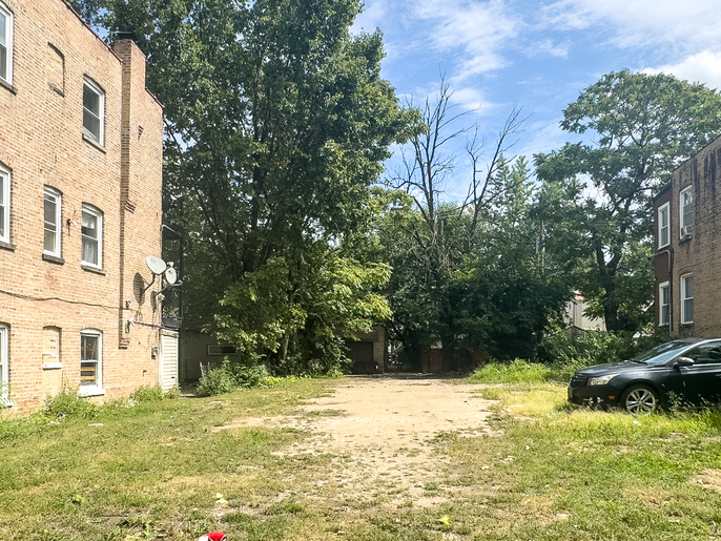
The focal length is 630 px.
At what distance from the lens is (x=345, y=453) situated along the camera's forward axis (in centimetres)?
836

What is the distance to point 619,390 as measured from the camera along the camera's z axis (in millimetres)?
11436

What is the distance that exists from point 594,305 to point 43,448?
33.8m

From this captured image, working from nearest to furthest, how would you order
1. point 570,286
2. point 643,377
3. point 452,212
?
point 643,377
point 570,286
point 452,212

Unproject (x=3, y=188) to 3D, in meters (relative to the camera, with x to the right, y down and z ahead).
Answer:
(-6.76, -1.47, 12.27)

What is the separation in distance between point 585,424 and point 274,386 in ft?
45.5

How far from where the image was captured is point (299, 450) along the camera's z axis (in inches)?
340

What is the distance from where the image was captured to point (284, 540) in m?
4.67

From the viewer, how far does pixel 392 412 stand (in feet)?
44.1

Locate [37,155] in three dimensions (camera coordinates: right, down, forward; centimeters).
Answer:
(-659, -224, 1328)

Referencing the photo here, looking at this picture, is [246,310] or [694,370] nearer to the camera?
[694,370]

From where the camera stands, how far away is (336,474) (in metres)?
7.07

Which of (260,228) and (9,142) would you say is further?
(260,228)

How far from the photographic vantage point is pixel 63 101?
1448 cm

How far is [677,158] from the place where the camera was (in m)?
37.3

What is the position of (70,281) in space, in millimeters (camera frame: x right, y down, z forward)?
(-6472, 324, 14221)

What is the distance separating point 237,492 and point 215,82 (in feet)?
72.5

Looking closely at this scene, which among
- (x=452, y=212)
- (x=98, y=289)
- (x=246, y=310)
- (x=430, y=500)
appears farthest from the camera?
(x=452, y=212)

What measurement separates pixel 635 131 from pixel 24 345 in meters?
35.3

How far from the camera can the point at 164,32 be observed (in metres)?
26.1

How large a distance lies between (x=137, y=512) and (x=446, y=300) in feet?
94.3

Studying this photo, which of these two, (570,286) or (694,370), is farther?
(570,286)

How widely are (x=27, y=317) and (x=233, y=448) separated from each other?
6166 mm
